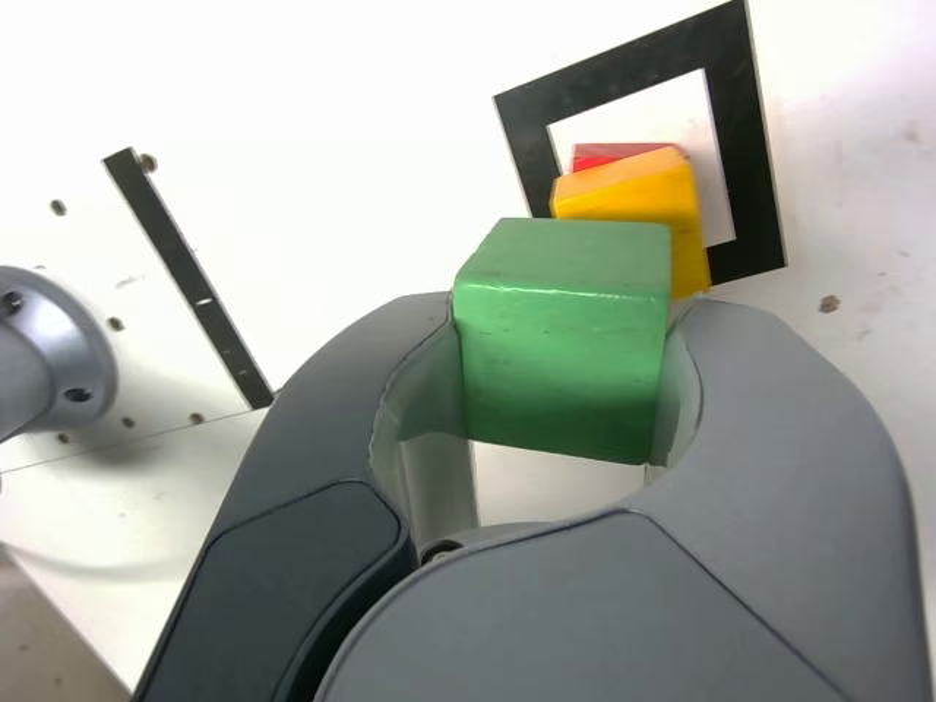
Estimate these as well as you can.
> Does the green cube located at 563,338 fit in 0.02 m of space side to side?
No.
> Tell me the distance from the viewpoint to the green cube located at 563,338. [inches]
4.0 in.
